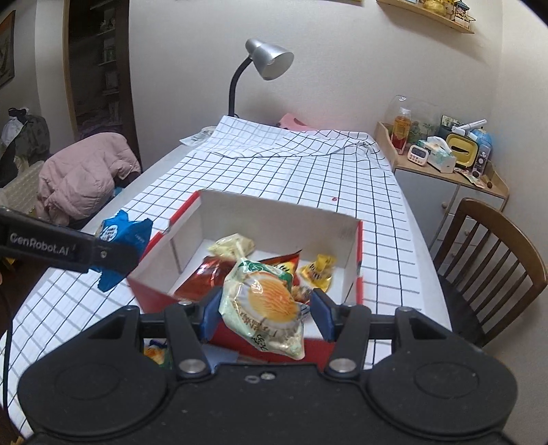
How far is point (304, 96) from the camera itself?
101.1cm

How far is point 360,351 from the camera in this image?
0.06 metres

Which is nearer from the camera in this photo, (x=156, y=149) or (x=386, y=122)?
(x=386, y=122)

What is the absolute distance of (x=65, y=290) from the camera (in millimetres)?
355

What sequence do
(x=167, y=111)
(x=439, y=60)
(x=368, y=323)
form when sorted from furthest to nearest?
(x=167, y=111) > (x=439, y=60) > (x=368, y=323)

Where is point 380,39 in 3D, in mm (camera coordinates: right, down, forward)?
(469, -821, 771)

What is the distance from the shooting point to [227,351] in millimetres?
296

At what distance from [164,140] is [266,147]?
71.0cm

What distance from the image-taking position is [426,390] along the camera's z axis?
0.137 ft

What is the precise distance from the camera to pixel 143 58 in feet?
3.15

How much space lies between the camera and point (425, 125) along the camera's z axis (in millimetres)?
898

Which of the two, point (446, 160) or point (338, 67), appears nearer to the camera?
point (446, 160)

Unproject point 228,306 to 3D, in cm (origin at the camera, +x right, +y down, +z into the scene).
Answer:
(-2.0, 3.7, 12.3)

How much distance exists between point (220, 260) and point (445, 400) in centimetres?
36.2

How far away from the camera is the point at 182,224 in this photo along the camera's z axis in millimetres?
388

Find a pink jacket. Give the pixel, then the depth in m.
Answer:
(82, 170), 0.873 m

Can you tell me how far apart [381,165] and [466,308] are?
635 mm

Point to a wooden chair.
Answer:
(493, 259)

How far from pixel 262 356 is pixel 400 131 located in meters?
0.92
